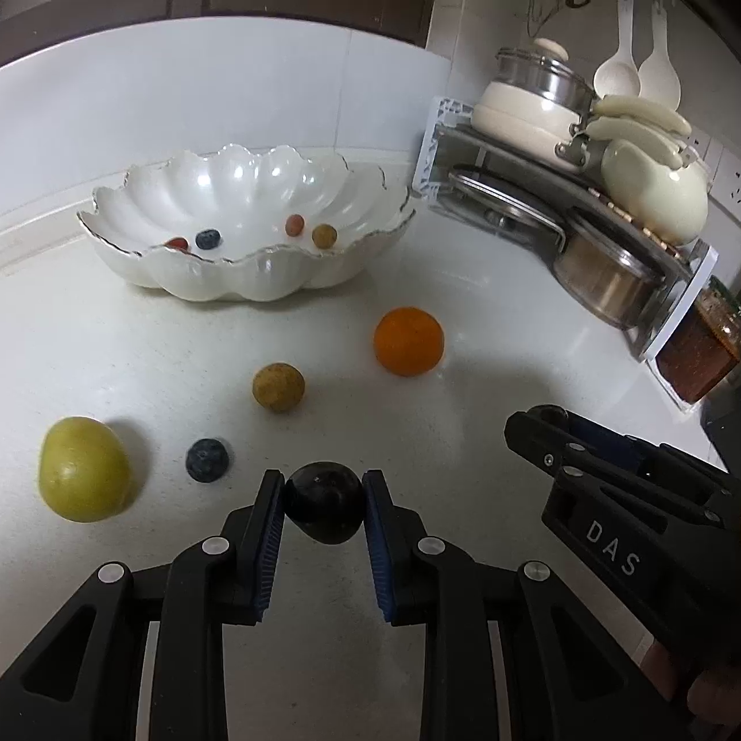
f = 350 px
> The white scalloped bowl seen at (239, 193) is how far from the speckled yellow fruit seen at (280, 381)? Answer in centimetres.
28.4
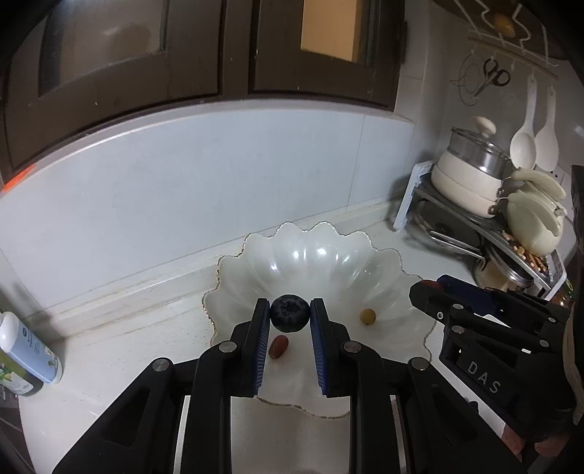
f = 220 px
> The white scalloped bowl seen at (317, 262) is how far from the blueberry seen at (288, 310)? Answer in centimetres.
25.8
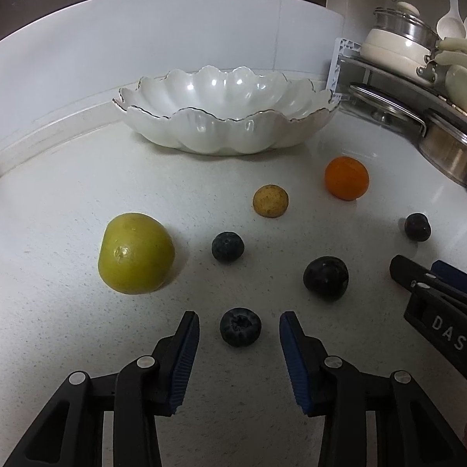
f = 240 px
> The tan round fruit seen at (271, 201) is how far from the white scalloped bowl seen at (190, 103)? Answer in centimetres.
27.7
